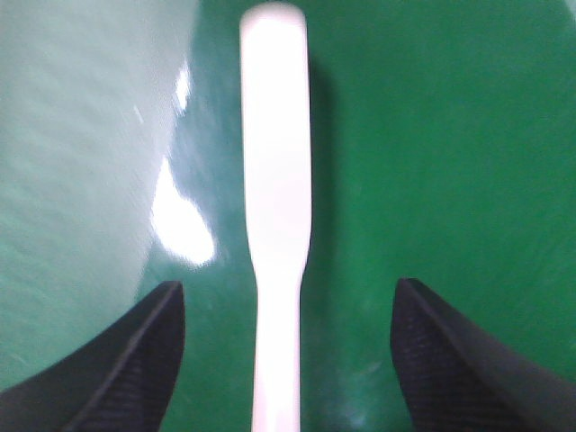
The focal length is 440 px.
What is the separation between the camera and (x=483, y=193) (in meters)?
0.313

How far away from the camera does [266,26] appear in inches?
10.59

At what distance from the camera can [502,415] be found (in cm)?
6.4

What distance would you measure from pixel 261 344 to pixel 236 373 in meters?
0.076

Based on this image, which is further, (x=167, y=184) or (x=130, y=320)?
(x=167, y=184)

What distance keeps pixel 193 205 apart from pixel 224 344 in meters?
0.098

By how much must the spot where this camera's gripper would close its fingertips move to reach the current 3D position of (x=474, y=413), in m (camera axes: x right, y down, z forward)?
(0.030, 0.005, -0.047)

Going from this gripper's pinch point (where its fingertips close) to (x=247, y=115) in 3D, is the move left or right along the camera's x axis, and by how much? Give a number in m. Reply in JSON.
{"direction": "left", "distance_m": 0.025}

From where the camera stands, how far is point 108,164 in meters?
0.321

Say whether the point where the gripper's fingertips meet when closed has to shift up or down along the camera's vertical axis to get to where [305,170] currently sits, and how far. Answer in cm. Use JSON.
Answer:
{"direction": "up", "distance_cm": 4.8}

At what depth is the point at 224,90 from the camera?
12.83 inches

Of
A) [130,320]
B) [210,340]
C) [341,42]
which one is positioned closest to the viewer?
[130,320]

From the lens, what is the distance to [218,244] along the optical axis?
31.3cm

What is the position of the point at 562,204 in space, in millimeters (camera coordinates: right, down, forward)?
(189, 2, 311)

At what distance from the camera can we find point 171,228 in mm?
315

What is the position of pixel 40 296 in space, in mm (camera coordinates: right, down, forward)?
(-172, 66, 311)

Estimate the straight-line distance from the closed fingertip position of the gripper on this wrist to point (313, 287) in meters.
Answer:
0.189

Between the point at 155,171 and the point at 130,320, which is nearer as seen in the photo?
the point at 130,320

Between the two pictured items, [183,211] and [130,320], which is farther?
[183,211]

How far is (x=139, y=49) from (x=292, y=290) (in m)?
0.213

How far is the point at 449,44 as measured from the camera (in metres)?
0.325

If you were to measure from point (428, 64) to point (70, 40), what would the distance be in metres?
0.263

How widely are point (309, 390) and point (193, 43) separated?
259mm

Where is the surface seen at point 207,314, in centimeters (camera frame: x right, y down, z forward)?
(-5.6, 7.8, 30.7)

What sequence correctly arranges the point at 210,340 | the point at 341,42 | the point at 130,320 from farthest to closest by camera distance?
1. the point at 341,42
2. the point at 210,340
3. the point at 130,320

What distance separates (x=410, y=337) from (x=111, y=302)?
25.8 centimetres

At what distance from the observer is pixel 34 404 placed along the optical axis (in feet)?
0.212
